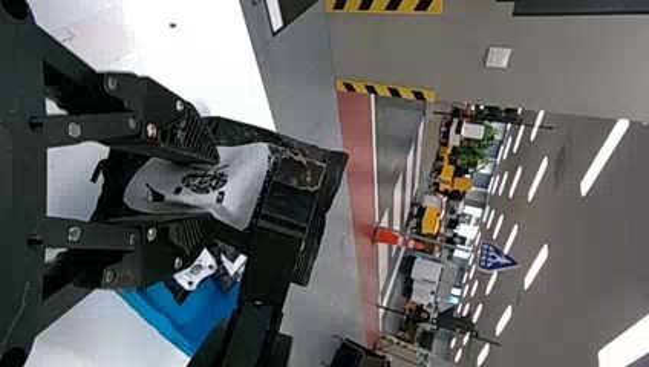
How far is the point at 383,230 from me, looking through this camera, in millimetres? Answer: About 5340 millimetres.
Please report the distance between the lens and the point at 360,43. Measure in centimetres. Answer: Approximately 239.1 centimetres.
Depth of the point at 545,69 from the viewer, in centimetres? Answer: Somewhere near 199.9 centimetres.
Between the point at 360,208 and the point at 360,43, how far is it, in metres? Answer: Best guess: 2.285 metres.
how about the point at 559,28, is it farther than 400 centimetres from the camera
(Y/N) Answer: N
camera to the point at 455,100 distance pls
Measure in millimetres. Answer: Approximately 2383 millimetres.
